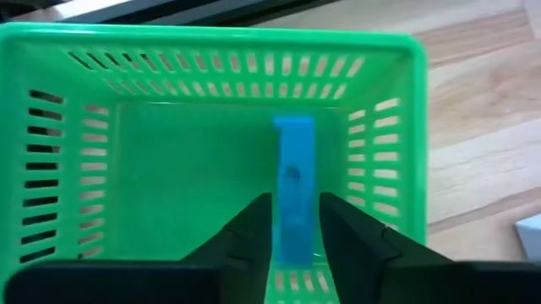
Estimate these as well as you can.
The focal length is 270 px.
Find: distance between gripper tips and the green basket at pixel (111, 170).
The fingertips are 100 millimetres from the green basket at pixel (111, 170).
